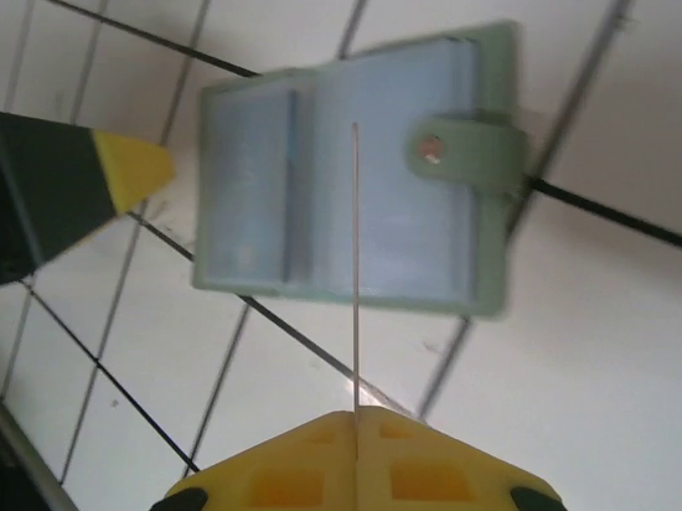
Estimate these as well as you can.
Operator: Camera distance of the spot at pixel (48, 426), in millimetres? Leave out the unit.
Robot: 348
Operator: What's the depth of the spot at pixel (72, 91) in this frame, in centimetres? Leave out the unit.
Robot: 33.5
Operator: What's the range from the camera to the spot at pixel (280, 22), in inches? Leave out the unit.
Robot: 9.1
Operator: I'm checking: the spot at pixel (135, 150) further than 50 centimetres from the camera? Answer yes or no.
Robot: no
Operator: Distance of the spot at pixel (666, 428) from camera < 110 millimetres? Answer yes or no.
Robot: no
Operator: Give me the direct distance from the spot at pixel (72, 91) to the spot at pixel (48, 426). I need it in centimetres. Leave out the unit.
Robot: 23.6
